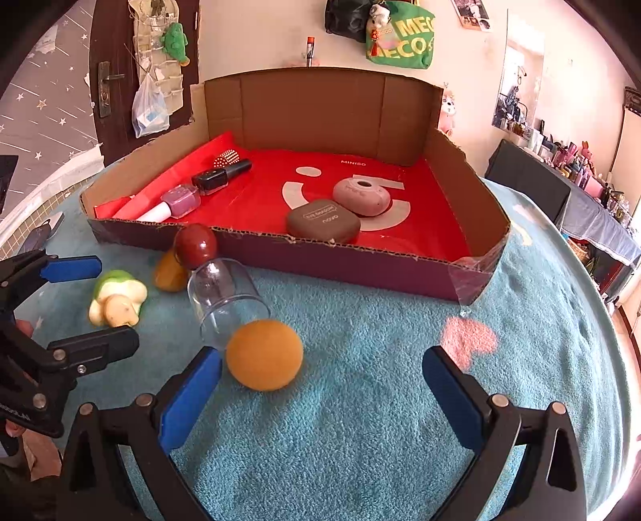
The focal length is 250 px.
Q1. Find out if the teal plush cover seen at 361,421 is farther than 5 centimetres from the camera
A1. Yes

Q2. From this vantage point, how far off is the spot at 187,340, in cm?
A2. Roughly 12.7 centimetres.

Q3. What's the depth of the spot at 371,147 in this frame, in cm?
A3. The depth is 31.6 centimetres.

Q4. Depth estimate for the spot at 155,180, please. Answer in cm.
A4. Maybe 21.3 centimetres.

Q5. How much is the distance from the spot at 446,161 to the teal plush cover seen at 361,421, in cm?
A5. 24.4 centimetres

Q6. Which would the camera see as farther away: the spot at 446,161 or the spot at 239,403?
A6. That would be the spot at 446,161.

Q7. What distance separates the spot at 204,315 from the camera, in cm?
A7. Roughly 11.1 centimetres from the viewpoint.

